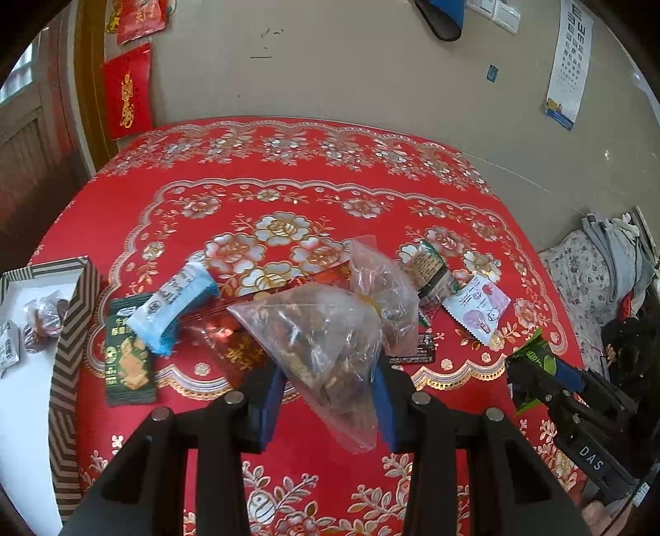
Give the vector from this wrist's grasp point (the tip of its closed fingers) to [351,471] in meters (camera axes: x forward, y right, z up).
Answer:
(0.007, 0.018, -0.093)

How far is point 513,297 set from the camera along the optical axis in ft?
0.833

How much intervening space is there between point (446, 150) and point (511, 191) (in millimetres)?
357

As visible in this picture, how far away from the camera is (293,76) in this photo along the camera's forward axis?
0.423 meters

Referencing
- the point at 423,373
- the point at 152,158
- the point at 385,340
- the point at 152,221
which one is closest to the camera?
the point at 385,340

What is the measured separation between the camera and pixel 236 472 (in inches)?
1.82

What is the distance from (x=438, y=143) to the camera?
54.1cm

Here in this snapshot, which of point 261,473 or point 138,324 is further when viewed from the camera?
point 138,324

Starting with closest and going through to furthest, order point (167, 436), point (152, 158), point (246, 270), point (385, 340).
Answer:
point (167, 436), point (385, 340), point (246, 270), point (152, 158)

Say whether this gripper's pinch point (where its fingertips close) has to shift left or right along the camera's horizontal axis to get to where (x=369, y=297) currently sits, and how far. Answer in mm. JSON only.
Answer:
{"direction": "right", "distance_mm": 22}

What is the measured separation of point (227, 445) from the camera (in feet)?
0.173

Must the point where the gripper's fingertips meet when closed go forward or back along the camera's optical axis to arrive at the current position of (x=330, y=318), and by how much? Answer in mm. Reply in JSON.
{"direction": "back", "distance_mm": 30}

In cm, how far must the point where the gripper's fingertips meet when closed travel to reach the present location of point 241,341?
5.6

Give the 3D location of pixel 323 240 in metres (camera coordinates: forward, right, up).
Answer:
(0.260, -0.002, 0.045)

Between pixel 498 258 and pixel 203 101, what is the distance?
27.07 inches

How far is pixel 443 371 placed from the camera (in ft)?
0.623

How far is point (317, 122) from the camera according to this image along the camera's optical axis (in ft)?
1.601

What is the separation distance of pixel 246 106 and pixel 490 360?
26.09 inches

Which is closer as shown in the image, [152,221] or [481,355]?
[481,355]

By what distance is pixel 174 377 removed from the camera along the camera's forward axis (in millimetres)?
156

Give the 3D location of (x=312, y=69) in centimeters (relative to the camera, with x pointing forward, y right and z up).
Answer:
(41.3, -3.1, 47.7)

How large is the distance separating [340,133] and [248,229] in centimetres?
34.9

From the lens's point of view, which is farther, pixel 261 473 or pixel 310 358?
pixel 261 473

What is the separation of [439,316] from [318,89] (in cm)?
54.3

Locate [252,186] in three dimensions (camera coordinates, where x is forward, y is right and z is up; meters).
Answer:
(0.303, -0.096, 0.127)

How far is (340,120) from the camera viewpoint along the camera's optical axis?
51.8cm

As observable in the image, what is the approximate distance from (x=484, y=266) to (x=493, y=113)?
547 mm
